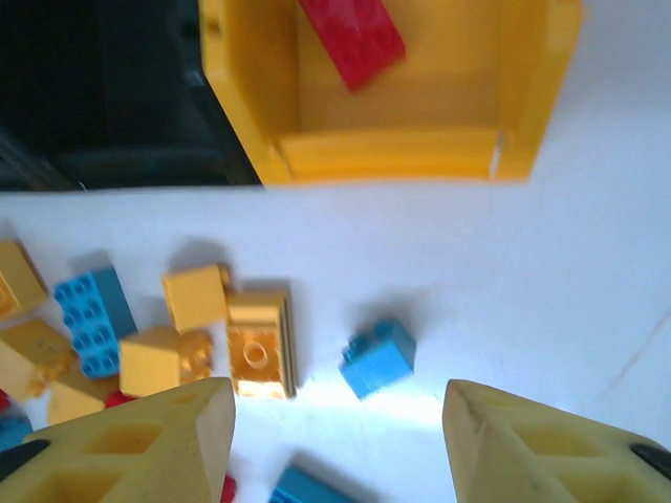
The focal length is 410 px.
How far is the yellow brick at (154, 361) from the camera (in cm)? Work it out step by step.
True size ≈ 5.0 cm
Opposite edges: (121, 361), (210, 361)
Apparent size = 210 - 121 = 89 px
Distance = focal length * true size / apparent size = 410 * 5.0 / 89 = 23.0 cm
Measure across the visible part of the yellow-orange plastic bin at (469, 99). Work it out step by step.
True size ≈ 12.1 cm
Opposite edges: (215, 92), (558, 92)
Apparent size = 558 - 215 = 343 px
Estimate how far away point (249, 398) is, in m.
0.256
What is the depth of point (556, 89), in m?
0.136
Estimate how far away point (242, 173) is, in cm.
19.4
